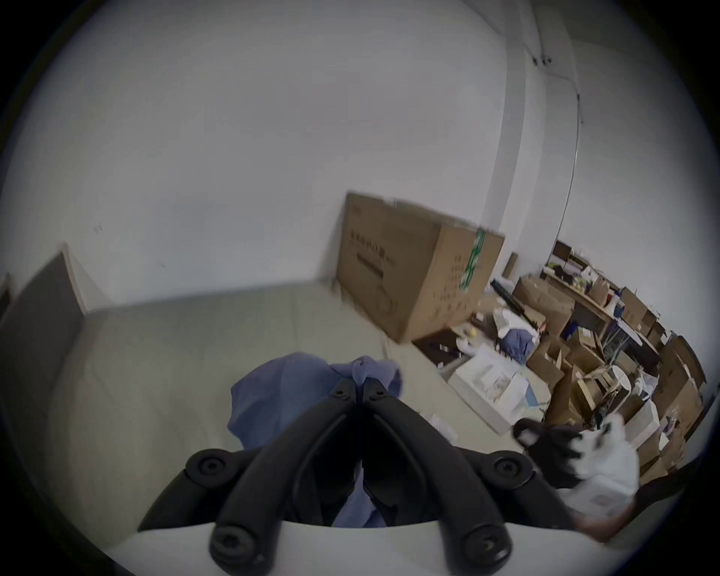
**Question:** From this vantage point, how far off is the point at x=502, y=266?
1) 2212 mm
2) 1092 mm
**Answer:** 1

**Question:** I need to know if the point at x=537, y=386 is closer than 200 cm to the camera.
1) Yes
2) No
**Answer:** 1

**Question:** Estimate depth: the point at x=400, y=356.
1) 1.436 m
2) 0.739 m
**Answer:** 2

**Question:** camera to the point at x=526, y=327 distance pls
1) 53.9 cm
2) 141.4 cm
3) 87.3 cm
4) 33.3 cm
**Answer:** 3

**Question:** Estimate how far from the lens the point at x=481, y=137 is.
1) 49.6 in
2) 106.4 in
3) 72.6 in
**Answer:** 1

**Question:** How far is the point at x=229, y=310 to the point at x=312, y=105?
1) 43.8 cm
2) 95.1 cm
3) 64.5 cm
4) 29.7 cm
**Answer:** 2

